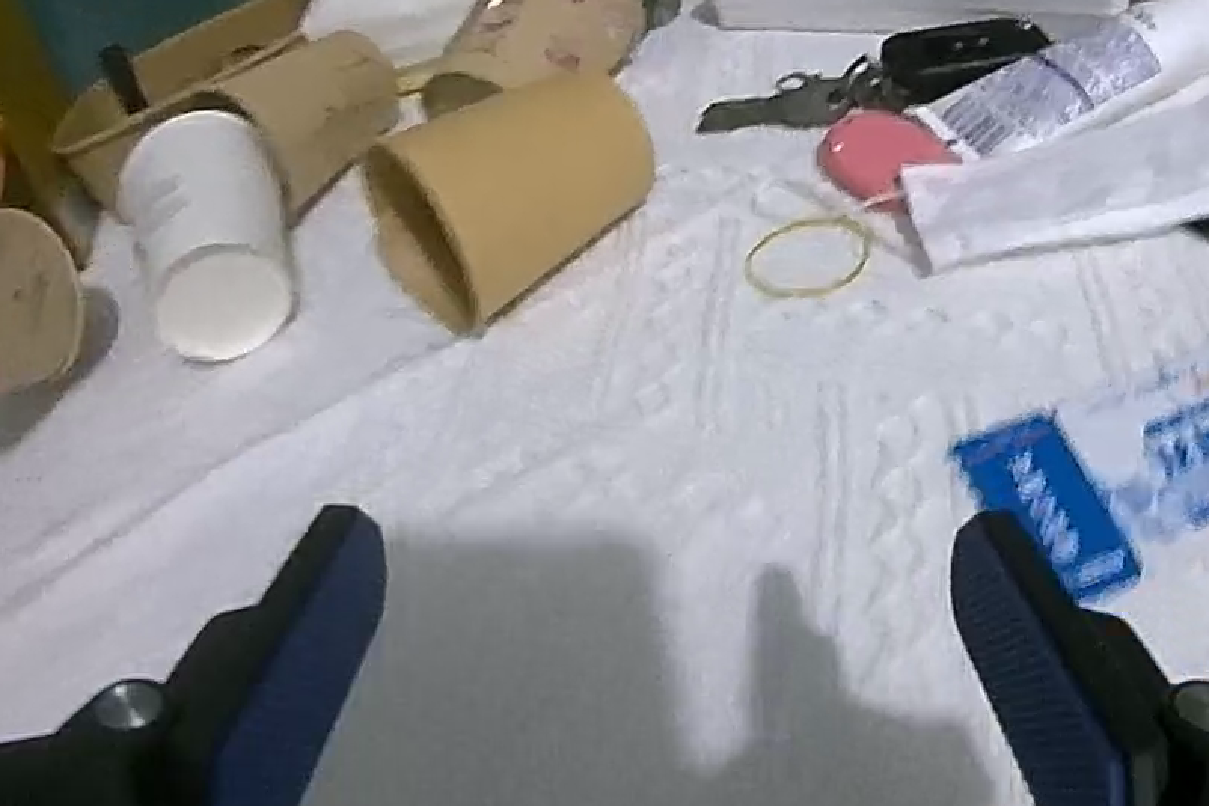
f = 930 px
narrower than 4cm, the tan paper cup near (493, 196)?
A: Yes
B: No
B

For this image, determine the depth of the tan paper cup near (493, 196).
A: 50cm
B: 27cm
B

